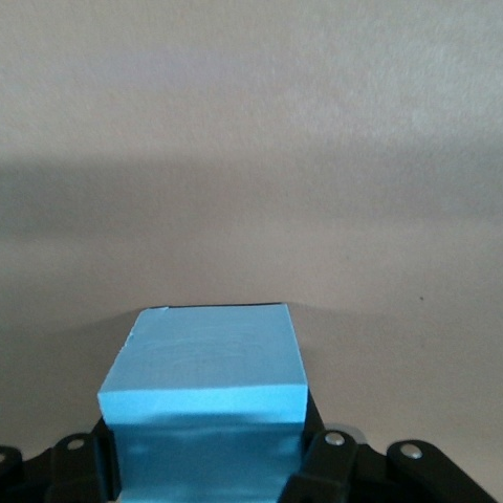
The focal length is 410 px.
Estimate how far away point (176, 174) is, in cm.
16.0
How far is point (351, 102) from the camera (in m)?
0.154
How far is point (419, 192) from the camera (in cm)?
16.4
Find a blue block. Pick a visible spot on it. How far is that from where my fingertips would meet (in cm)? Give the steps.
Where the fingertips would meet: at (215, 400), depth ≈ 16.4 cm
Blue block: at (203, 392), depth ≈ 11.8 cm
Forward = object depth − fingertip depth = 11.8 − 16.4 = -4.6 cm
Right of the fingertips ≈ -0.1 cm
Down from the fingertips ≈ -1.9 cm
Total distance = √(forward² + right² + down²) = √((-4.6)² + (-0.1)² + (-1.9)²) = 5.0 cm
